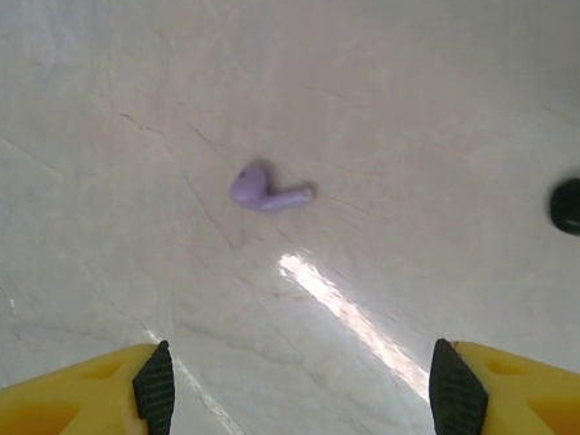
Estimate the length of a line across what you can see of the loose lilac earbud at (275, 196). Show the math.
True size ≈ 2.7 cm
Opposite edges: (236, 177), (297, 207)
Apparent size = √((297 - 236)² + (207 - 177)²) = 68 px
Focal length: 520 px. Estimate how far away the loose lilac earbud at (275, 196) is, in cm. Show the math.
Depth = focal length × true size / apparent size = 520 × 2.7 / 68 = 20.6 cm
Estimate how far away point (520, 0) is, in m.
0.15
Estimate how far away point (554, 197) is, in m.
0.15
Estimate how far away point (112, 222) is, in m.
0.25
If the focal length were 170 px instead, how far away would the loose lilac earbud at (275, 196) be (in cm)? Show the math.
Depth = focal length × true size / apparent size = 170 × 2.7 / 68 = 6.8 cm
